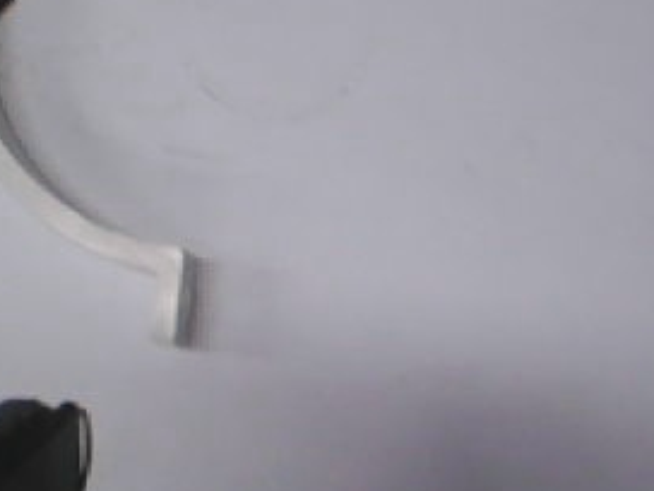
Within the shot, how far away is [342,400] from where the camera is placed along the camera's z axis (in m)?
0.278

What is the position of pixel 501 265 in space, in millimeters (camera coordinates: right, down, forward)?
(42, 5, 281)

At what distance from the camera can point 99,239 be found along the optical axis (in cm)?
28.5

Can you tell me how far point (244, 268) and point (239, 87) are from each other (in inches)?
1.75

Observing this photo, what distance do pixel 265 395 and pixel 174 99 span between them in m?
0.075

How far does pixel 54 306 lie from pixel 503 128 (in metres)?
0.115

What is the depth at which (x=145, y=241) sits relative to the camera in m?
0.285

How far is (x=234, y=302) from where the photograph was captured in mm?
283

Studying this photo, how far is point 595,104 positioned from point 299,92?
0.238ft

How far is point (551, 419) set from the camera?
27.5 centimetres

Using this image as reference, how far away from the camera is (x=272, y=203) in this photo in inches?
11.23

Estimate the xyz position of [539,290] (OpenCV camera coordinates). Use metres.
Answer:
(0.051, 0.011, 0.279)

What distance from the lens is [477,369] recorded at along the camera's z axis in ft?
0.911

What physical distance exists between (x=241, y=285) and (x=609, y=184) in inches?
3.62

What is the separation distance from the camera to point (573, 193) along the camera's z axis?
0.282 meters

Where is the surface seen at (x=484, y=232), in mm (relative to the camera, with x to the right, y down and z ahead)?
(38, -3, 282)

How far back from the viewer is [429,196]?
284 millimetres

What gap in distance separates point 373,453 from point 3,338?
91 mm
